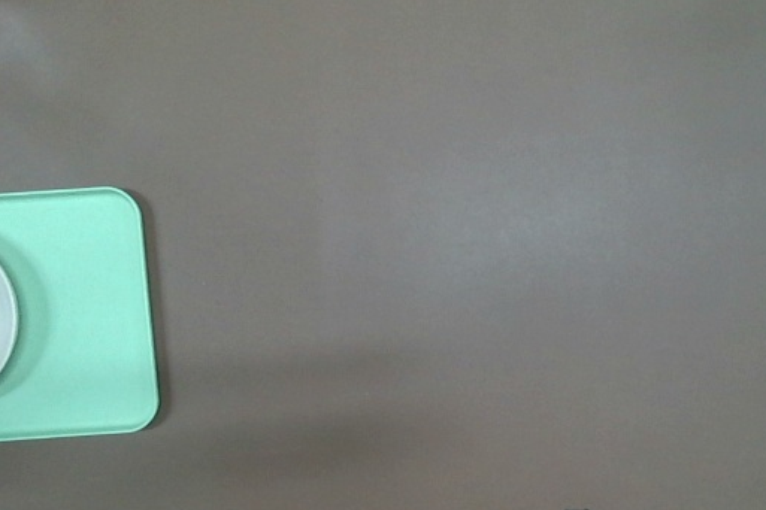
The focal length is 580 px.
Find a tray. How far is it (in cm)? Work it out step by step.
Pixel: (78, 376)
Edge pixels: (40, 191), (56, 436)
Span in pixels = sqrt((56 - 40)**2 + (436 - 191)**2) = 246 px
Physical span ~ 26.6 cm
Distance = focal length * physical span / span in pixels = 580 * 26.6 / 246 = 62.7 cm
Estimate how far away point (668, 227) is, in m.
0.62
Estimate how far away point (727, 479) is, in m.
0.64
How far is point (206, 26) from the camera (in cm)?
60.4
